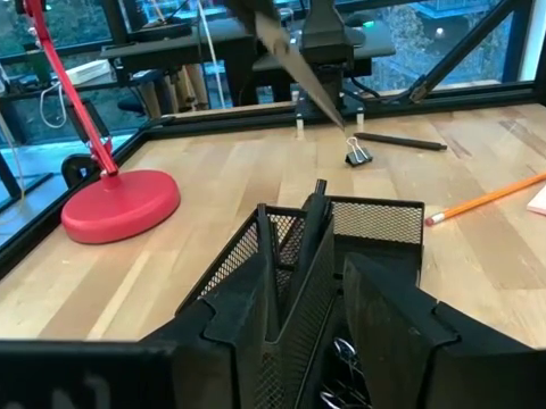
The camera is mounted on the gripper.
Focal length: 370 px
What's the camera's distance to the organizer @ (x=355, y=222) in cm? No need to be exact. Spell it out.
Thirty-five centimetres.

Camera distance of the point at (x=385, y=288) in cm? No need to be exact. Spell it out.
Eight centimetres.

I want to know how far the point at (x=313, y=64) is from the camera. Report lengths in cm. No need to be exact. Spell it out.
Sixty-three centimetres.

